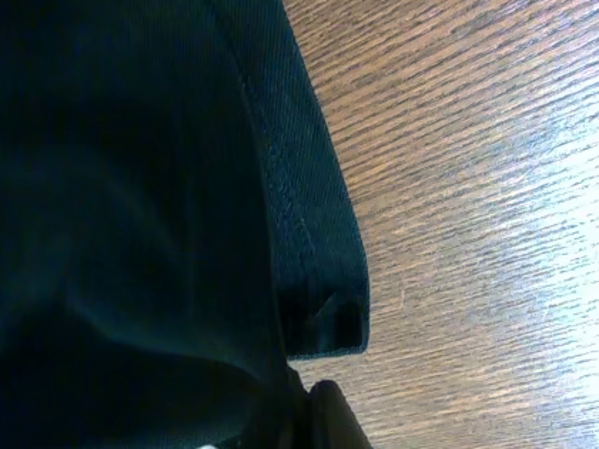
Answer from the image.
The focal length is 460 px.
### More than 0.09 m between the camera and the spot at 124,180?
Yes.

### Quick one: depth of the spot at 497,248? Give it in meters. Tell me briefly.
In camera coordinates, the spot at 497,248 has a depth of 0.12 m.

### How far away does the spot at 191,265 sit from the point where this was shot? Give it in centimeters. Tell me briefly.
The camera is separated from the spot at 191,265 by 14 cm.

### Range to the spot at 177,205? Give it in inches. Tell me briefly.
The camera is separated from the spot at 177,205 by 5 in.

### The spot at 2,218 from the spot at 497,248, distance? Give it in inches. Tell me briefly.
The distance of the spot at 2,218 from the spot at 497,248 is about 6 in.

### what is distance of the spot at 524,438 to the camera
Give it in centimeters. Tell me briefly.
The camera is separated from the spot at 524,438 by 15 cm.

